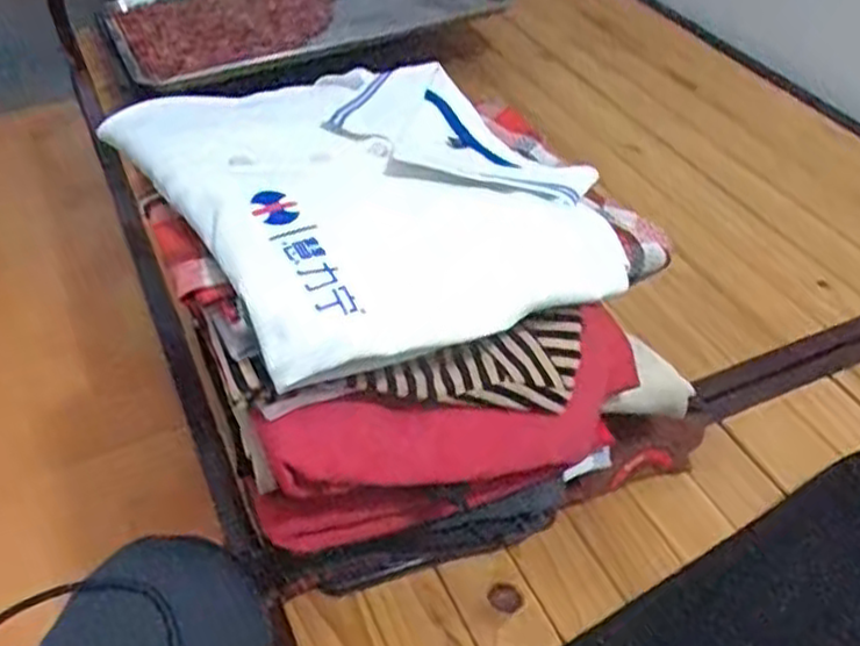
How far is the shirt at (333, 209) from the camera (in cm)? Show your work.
Opposite edges: (99, 129), (628, 286)
Actual span: about 33.1 cm
Span in pixels = sqrt((628 - 99)^2 + (286 - 129)^2) = 552 px
Focal length: about 840 px
Distance from the camera = focal length * actual span / span in pixels = 840 * 33.1 / 552 = 50.4 cm
